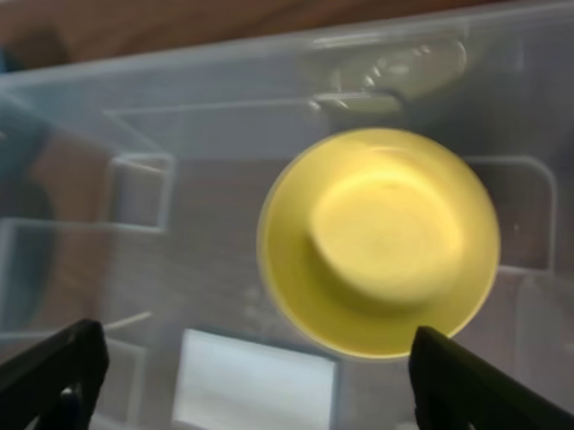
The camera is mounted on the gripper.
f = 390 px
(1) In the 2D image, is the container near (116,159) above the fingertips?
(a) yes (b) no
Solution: a
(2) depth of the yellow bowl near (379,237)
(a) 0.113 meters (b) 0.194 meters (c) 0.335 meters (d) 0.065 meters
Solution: b
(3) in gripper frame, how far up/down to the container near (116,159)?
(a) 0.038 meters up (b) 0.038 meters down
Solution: b
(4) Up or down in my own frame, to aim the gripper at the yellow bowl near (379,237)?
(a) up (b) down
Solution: b
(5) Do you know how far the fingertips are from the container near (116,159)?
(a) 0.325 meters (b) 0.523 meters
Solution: a
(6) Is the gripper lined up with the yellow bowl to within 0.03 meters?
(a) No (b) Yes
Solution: a
